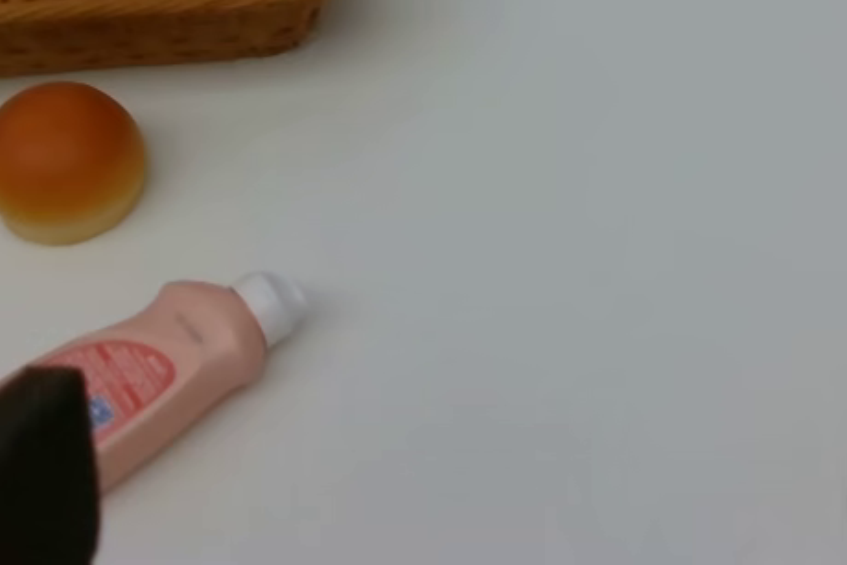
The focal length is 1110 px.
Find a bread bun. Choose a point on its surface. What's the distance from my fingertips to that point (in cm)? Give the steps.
Where the fingertips would meet: at (477, 415), depth ≈ 12.0 cm
Bread bun: at (61, 161), depth ≈ 45.1 cm
Ahead = object depth - fingertip depth = 45.1 - 12.0 = 33.1 cm
Right of the fingertips ≈ -15.6 cm
Down from the fingertips ≈ -1.8 cm
Distance = sqrt(ahead^2 + right^2 + down^2) = sqrt(33.1^2 + (-15.6)^2 + (-1.8)^2) = 36.6 cm
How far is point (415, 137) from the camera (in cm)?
50.5
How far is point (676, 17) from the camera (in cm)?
55.3
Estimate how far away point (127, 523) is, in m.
0.389
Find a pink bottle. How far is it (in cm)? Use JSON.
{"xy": [153, 378], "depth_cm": 39.0}
